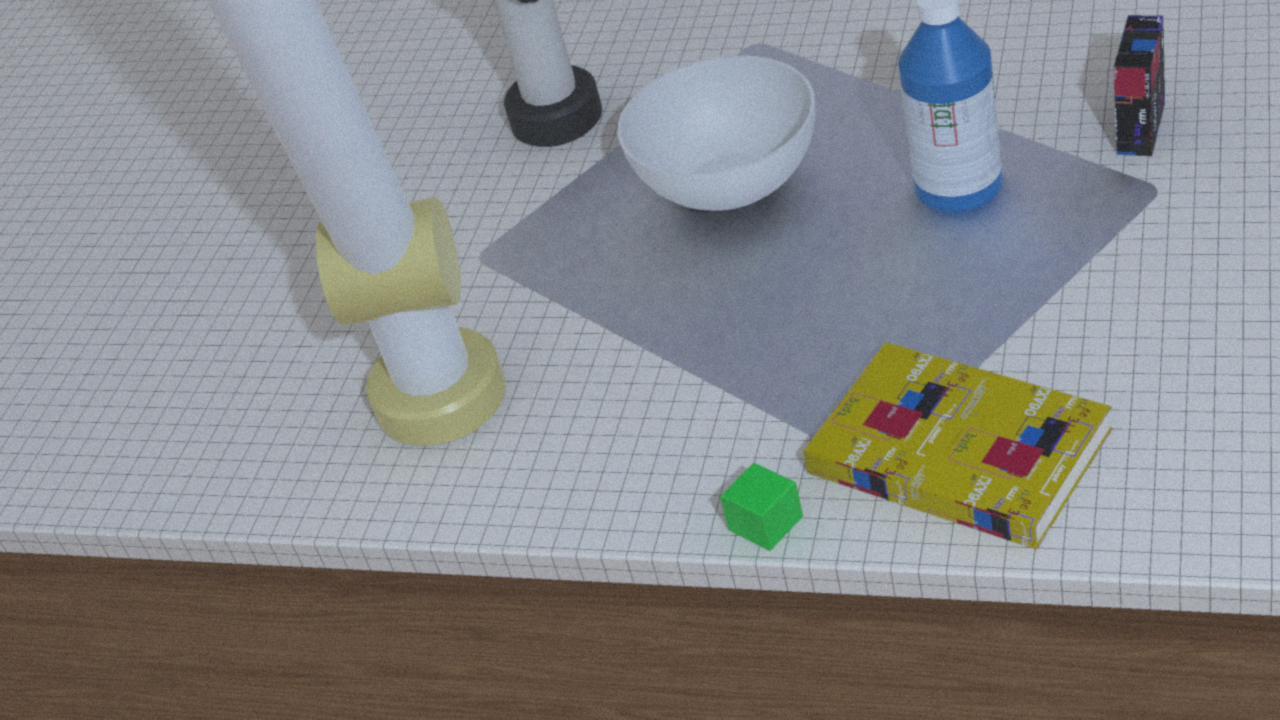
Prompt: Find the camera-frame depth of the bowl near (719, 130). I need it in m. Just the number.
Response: 1.60

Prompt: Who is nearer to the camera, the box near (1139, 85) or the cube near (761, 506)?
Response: cube

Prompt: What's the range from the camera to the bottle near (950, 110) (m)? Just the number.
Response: 1.42

